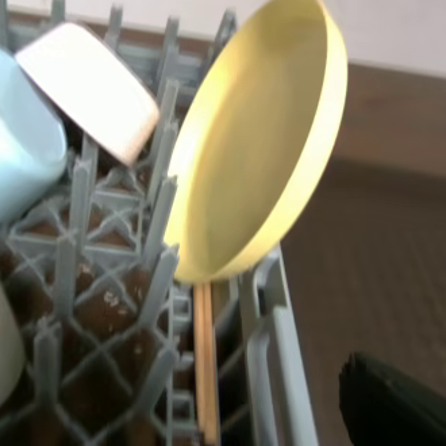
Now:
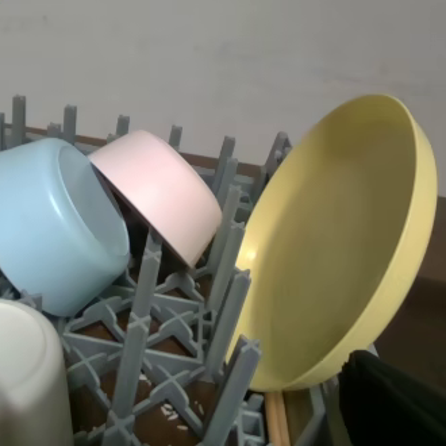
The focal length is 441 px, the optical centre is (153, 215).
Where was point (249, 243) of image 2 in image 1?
[184, 142]
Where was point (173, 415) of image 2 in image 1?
[115, 301]
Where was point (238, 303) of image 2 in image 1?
[167, 206]
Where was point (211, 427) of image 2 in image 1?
[143, 313]
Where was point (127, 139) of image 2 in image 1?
[57, 37]
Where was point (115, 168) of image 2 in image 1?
[44, 71]
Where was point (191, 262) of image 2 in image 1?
[128, 162]
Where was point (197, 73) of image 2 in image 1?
out of view
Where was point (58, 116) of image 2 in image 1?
out of view
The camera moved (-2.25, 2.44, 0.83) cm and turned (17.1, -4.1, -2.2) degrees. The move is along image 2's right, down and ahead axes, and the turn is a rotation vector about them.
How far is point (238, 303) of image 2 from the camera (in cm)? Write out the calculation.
Match in image 1: (167, 206)
Lens distortion: small
Without the rotation = (167, 206) rotated by (-17.1, 4.1, 2.2) degrees = (198, 342)
Parallax in x = 198 − 238 = -40 px
Pixels from centre = 198 − 153 = 45 px
Depth = (focal length × move right − pixels from centre × move ahead) ÷ parallax = (441 × (-2.25) − 45 × 0.83) ÷ (-40) = (-992.25 − 37.35) ÷ (-40) = -1029.6 ÷ (-40) = 25.7 cm
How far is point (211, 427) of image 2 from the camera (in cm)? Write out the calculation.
Match in image 1: (143, 313)
Lens distortion: small
Without the rotation = (143, 313) rotated by (-17.1, 4.1, 2.2) degrees = (169, 466)
Parallax in x = 169 − 211 = -42 px
Pixels from centre = 169 − 153 = 16 px
Depth = (focal length × move right − pixels from centre × move ahead) ÷ parallax = (441 × (-2.25) − 16 × 0.83) ÷ (-42) = (-992.25 − 13.28) ÷ (-42) = -1005.53 ÷ (-42) = 23.9 cm
